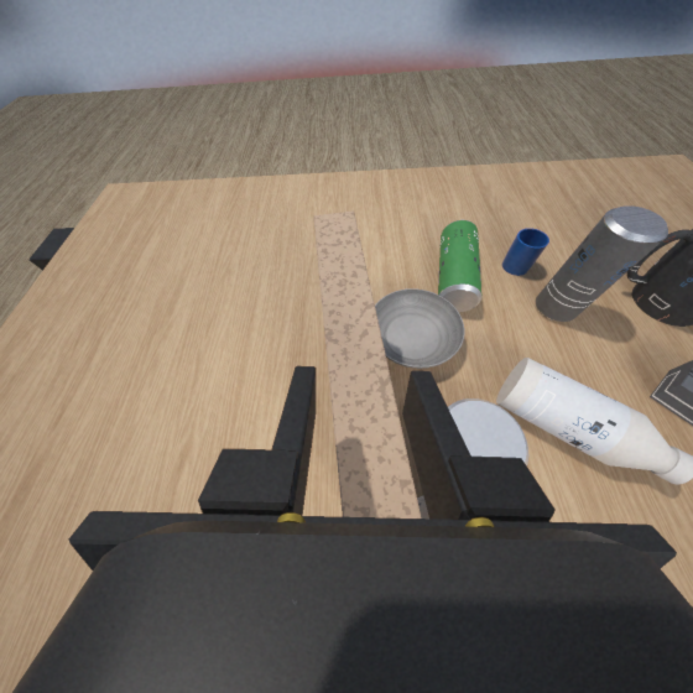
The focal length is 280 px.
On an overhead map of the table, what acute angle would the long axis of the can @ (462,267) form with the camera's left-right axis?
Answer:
Roughly 79°
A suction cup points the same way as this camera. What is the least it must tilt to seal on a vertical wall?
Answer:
Roughly 60°
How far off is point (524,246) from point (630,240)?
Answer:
Roughly 12.3 cm
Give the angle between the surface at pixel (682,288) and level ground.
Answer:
Roughly 86°
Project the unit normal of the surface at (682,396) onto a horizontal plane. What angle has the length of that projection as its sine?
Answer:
Roughly 90°
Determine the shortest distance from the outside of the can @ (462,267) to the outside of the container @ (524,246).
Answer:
Roughly 4.3 cm
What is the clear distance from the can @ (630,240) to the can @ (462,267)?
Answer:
Roughly 8.1 cm
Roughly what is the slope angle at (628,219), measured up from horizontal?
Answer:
Roughly 0°
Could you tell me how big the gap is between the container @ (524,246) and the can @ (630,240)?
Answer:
Roughly 3.8 cm
